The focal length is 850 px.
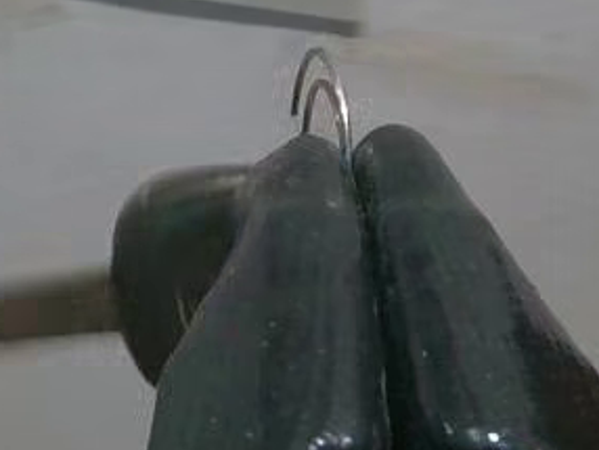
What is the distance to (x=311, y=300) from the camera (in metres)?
0.066

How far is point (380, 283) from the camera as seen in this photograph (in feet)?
0.239

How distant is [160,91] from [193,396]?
0.478 m

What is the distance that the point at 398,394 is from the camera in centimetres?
6.4

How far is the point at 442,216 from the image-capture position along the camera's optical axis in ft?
0.252

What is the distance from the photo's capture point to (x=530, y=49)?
17.42 inches

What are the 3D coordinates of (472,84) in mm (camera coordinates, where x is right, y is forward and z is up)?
(93, 460, 76)

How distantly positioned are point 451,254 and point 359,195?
16mm

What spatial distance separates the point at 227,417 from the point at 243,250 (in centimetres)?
1.7

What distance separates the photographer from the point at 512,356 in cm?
6.4

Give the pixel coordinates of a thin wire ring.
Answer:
(319,84)

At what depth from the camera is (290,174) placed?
0.272 feet

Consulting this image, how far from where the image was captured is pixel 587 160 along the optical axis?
0.456 meters

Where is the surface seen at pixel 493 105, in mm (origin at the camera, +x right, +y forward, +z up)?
(105, 460, 65)
